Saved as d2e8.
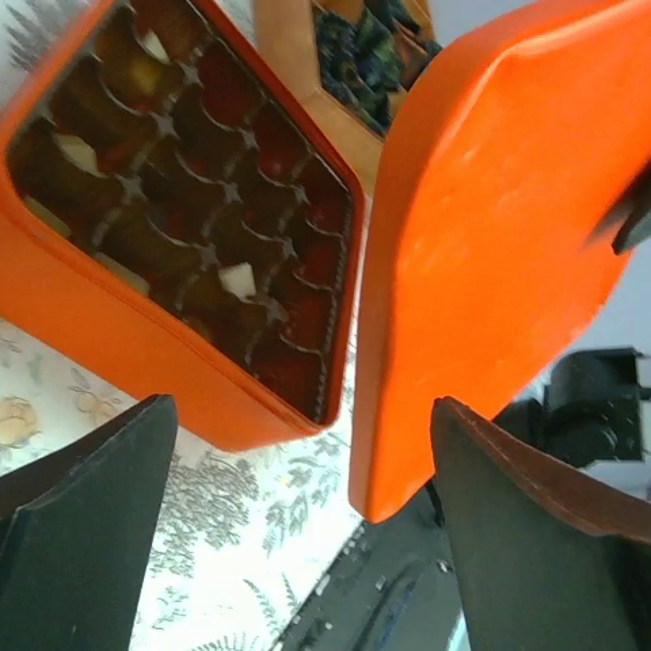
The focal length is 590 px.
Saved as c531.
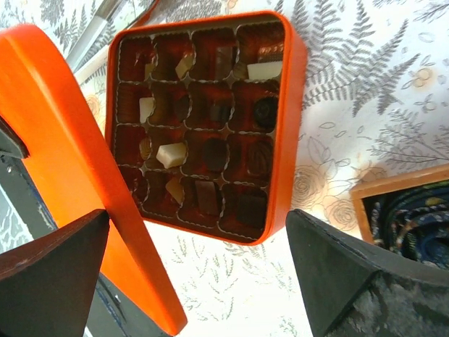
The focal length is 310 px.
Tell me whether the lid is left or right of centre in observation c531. left
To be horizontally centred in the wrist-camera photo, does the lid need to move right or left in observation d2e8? left
